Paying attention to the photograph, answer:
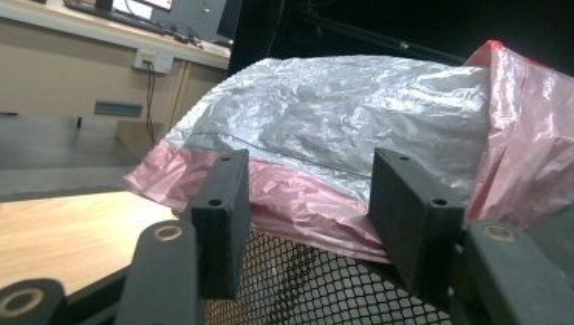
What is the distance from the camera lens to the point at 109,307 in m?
0.062

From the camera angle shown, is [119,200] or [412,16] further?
[412,16]

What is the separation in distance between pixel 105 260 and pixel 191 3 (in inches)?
166.71

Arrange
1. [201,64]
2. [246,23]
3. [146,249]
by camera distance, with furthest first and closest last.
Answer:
[201,64] → [246,23] → [146,249]

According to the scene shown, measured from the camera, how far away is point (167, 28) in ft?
5.799

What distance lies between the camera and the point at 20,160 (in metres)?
1.553

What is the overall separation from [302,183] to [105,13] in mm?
1814

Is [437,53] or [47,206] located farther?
[437,53]

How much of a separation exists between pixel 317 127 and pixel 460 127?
0.068 meters

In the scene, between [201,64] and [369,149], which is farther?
[201,64]

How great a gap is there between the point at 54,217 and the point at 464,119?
503 mm

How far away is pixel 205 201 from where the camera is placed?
7.6cm

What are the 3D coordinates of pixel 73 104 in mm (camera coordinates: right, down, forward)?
(-906, -246, 1383)

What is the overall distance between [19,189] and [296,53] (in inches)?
52.68

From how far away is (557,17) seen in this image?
3.105 ft

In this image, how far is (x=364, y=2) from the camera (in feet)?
4.401

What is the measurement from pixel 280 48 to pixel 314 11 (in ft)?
0.714

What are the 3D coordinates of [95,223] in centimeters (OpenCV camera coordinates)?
(-27.2, 8.7, 46.6)

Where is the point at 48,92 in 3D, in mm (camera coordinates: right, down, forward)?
(-955, -282, 1301)

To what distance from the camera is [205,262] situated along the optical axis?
76 mm

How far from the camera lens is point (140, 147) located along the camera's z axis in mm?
1921

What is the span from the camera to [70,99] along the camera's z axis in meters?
1.366

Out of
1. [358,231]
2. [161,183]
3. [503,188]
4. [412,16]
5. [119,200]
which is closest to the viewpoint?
[358,231]
